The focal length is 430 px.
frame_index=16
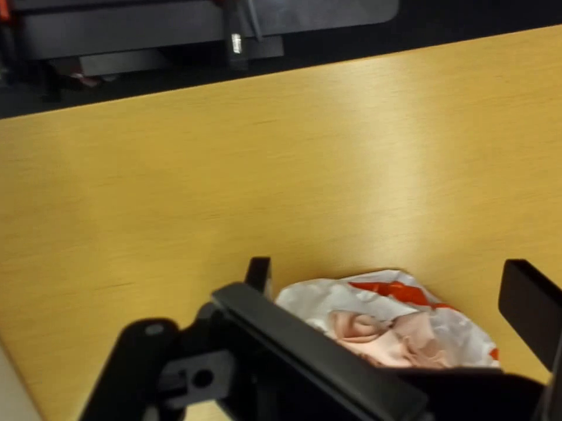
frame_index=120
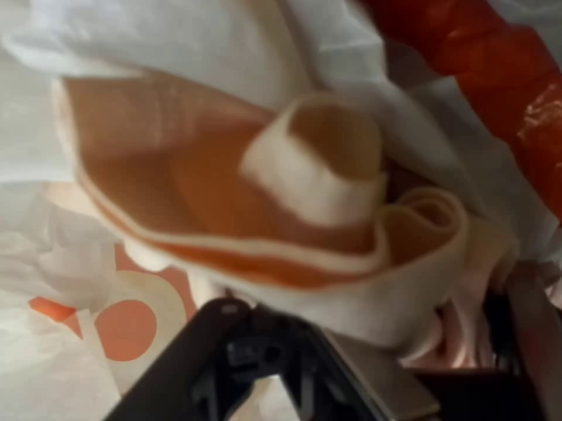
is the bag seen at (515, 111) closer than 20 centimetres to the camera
Yes
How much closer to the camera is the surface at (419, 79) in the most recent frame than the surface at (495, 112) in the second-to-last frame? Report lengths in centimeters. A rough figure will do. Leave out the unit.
38
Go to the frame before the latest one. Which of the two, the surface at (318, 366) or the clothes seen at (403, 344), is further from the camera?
clothes seen at (403, 344)
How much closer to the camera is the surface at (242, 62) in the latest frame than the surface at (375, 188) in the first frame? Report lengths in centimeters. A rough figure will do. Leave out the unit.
40
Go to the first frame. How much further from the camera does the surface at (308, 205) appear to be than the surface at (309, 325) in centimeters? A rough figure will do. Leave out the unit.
39
